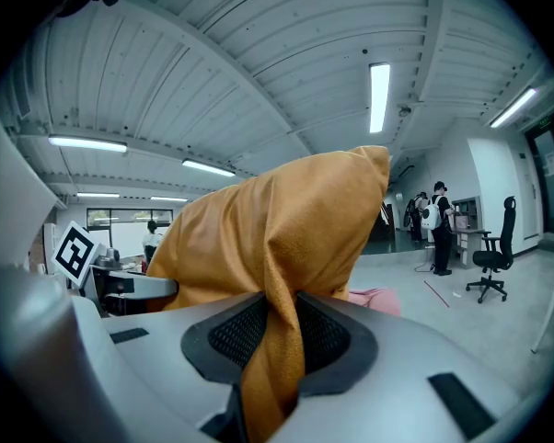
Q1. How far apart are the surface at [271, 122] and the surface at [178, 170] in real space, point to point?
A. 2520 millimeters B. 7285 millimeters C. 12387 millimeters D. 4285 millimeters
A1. A

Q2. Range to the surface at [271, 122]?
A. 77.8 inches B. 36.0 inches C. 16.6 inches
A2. A

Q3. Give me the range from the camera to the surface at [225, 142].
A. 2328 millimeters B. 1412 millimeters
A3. A

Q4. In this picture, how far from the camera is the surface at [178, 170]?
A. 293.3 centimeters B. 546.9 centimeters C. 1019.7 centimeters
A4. A

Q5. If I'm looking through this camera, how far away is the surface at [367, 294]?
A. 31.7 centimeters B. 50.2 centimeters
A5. B

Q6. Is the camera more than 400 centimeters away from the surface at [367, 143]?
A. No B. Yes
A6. A

